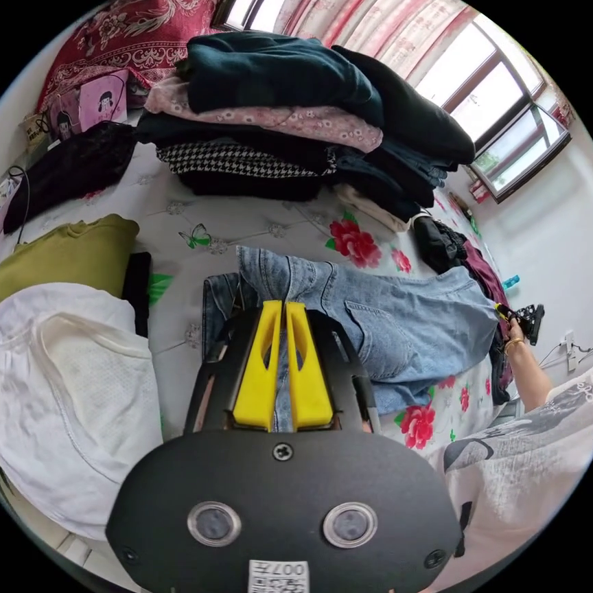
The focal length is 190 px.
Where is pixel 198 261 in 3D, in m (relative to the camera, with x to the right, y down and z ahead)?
(-0.208, -0.076, 0.378)

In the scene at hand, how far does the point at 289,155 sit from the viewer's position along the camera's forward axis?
1.165ft

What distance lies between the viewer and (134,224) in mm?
288

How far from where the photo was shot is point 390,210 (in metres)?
0.629

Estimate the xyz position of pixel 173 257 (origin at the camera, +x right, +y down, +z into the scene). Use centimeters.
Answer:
(-26.2, -8.7, 35.8)

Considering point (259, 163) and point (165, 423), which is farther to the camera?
point (259, 163)

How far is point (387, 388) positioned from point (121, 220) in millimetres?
675

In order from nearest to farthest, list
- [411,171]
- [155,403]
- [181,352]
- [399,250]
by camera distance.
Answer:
[155,403], [181,352], [411,171], [399,250]

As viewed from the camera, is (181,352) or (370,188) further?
(370,188)

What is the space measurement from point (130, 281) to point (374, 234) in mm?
744

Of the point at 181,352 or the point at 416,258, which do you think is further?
the point at 416,258

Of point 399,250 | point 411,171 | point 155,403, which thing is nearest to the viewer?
point 155,403

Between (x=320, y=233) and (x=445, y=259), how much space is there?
0.660 m

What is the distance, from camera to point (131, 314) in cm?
22.7

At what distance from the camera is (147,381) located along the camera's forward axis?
20.3 centimetres

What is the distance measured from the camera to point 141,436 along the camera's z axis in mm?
150

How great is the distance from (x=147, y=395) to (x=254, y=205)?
50.5 cm

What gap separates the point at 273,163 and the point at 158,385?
0.527 metres

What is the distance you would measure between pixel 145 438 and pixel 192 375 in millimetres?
145

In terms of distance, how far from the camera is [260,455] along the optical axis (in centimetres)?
4.4

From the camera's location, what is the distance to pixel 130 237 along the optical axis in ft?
0.899

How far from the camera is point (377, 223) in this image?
2.347ft

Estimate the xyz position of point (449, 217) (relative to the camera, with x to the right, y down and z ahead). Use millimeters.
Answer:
(1469, -755, 1424)
